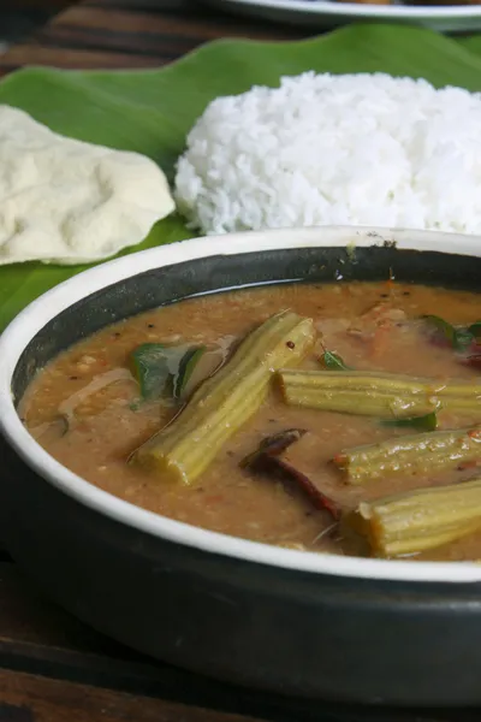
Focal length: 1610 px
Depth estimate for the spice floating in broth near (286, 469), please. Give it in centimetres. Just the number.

44.4

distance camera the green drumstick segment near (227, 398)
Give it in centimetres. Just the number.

47.9

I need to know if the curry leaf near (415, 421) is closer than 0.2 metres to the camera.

no

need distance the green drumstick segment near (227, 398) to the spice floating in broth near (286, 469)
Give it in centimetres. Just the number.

4.3

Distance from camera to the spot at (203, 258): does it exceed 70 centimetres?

no

